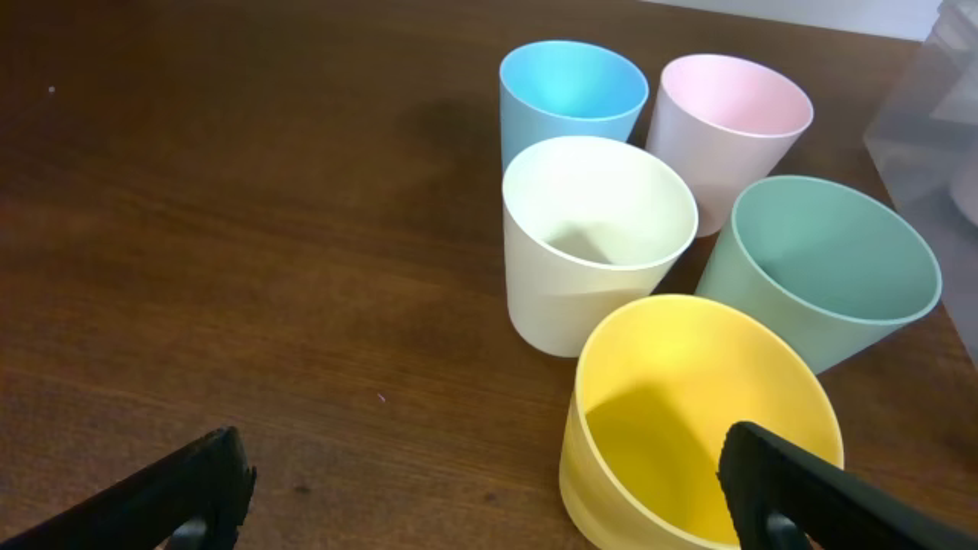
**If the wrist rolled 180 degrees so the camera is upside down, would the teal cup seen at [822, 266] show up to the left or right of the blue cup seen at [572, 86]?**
left

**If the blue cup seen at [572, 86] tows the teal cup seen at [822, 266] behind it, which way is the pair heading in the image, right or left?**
left

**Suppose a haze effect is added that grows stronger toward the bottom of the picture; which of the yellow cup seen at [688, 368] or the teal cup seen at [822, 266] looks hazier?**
the yellow cup

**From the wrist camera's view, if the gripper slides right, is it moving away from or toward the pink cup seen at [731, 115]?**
toward

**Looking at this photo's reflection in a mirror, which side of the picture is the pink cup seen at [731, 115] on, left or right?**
left

